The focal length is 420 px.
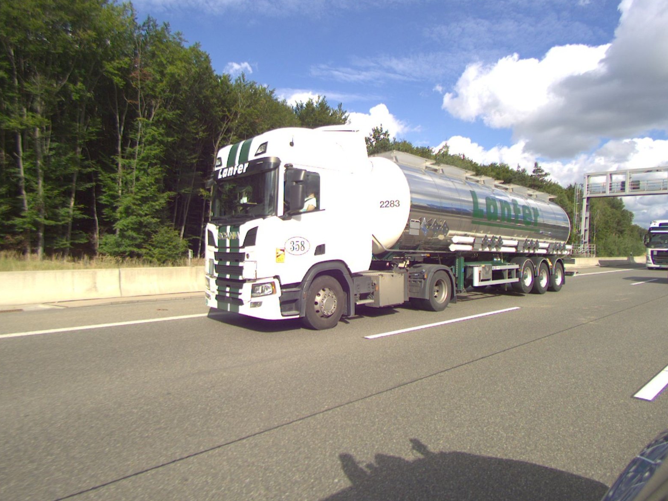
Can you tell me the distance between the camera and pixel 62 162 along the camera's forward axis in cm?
3159

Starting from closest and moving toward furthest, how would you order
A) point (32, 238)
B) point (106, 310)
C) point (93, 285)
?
1. point (106, 310)
2. point (93, 285)
3. point (32, 238)

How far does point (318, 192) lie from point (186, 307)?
190 inches

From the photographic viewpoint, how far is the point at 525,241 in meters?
13.9

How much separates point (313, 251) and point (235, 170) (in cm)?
242

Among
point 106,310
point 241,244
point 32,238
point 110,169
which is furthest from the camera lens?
point 110,169

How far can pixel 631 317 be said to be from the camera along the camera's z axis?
961cm

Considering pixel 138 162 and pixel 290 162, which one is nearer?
pixel 290 162

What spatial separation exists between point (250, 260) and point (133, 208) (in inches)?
1126

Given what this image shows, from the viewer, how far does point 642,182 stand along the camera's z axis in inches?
1920

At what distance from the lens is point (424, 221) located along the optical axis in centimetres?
999

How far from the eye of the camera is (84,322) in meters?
7.97

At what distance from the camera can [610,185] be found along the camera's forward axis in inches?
1947

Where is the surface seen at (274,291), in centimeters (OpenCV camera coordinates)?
(-106, 71, 745)

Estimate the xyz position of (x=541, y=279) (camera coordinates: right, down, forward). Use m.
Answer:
(6.97, 0.92, 14.70)

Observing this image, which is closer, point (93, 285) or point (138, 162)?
point (93, 285)

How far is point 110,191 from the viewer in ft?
112

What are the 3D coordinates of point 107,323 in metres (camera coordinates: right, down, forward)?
(-4.31, 1.34, 7.82)

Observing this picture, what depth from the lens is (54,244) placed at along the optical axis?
30.6 metres

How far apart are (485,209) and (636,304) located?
182 inches

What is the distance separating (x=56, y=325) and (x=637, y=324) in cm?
1112

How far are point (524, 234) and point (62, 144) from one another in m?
32.8
